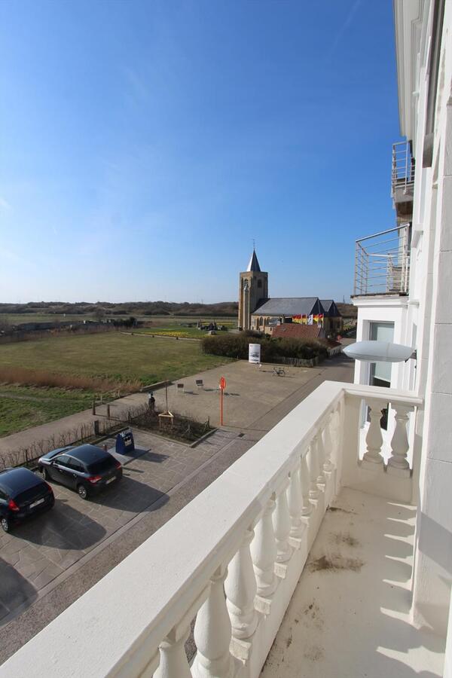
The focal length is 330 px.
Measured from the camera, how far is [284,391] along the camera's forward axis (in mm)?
24016

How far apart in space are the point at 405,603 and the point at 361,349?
109 inches

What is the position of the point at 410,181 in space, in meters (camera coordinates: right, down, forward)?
(5.21, -4.45, 9.23)

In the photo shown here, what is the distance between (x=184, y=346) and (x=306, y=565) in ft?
153

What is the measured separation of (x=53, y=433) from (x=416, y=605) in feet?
52.9

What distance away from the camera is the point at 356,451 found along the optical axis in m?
3.34

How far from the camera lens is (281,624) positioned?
6.40 ft

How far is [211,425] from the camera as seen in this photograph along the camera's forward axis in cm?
1672

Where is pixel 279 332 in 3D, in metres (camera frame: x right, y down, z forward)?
(7.38, -0.89, 45.53)

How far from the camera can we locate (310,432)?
2.20m

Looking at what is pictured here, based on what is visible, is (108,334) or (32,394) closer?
(32,394)

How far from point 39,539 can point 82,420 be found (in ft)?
29.9

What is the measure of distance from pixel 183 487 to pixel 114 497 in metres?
2.12

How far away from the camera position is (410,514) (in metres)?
2.96

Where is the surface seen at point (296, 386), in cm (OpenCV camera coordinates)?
(548, 372, 2552)

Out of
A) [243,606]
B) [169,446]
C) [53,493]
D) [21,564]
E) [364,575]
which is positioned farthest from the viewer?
[169,446]

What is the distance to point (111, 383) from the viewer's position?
82.8ft

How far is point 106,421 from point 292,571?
16.0 m

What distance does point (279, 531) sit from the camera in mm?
1922

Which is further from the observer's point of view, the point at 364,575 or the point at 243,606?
the point at 364,575

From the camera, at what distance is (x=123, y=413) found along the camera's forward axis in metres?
17.2

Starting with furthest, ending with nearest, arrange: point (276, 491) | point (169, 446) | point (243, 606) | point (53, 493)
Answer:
point (169, 446) → point (53, 493) → point (276, 491) → point (243, 606)

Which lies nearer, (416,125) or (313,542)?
(313,542)
